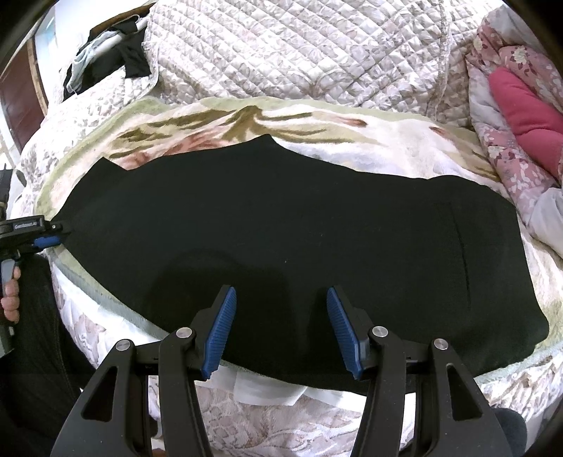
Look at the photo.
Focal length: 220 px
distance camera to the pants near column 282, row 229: 6.3 inches.
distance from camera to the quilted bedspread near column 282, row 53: 14.5 inches.
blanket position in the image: column 352, row 141
